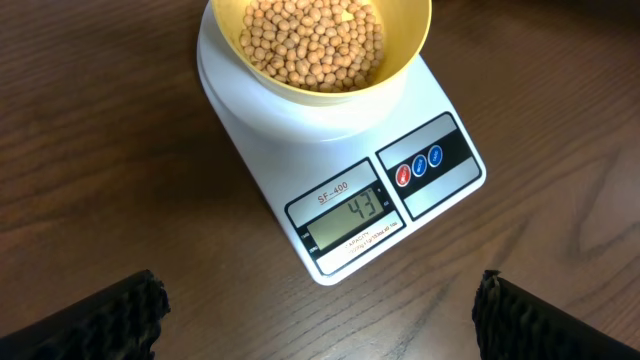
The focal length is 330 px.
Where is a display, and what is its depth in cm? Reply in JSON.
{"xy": [350, 215], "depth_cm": 22.0}
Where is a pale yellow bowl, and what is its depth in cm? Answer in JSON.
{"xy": [407, 40], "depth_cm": 19.0}
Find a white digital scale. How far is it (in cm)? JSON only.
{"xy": [358, 179], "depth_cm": 22.1}
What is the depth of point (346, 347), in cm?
22.2
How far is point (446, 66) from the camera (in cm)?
27.2
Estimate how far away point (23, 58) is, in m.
0.23
